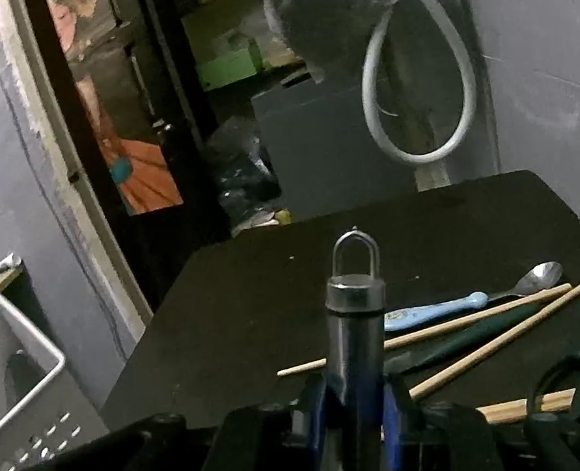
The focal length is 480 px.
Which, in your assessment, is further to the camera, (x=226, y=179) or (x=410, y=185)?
(x=226, y=179)

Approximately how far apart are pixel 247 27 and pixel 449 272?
74.37 inches

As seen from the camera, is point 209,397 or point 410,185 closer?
point 209,397

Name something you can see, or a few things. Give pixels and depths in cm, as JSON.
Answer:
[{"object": "dark-handled knife", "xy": [451, 345], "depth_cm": 33.6}, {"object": "blue-handled spoon", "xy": [438, 309], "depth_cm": 38.0}]

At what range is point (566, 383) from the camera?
0.26m

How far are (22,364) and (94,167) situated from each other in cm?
91.7

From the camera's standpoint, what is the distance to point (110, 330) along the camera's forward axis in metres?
1.15

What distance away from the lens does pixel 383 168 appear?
4.133ft

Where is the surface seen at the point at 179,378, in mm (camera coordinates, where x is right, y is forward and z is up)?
(-107, 436, -133)

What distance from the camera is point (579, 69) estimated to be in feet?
1.14

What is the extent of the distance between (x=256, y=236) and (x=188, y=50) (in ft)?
5.34

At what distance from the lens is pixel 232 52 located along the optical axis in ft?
6.57

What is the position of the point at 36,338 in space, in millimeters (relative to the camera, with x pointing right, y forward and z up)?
(-140, 233, -52)

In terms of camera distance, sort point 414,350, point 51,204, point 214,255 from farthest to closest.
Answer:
point 51,204
point 214,255
point 414,350

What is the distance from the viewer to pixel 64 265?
1090mm

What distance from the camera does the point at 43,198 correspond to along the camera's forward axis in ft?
3.37

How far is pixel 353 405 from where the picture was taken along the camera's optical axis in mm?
122

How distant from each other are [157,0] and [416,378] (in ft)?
6.29
